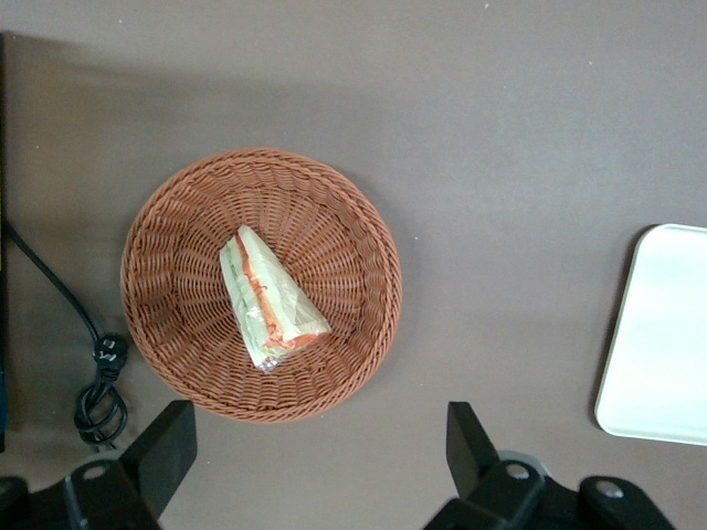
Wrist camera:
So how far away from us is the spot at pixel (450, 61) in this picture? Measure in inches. Approximately 17.9 in
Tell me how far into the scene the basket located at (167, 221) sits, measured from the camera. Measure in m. Approximately 0.448 m
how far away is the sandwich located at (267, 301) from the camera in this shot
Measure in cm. Approximately 39.9 cm
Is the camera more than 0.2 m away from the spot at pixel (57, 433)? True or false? True
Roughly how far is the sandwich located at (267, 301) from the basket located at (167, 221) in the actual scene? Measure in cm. Approximately 15.0 cm
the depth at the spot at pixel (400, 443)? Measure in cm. Approximately 53.8 cm
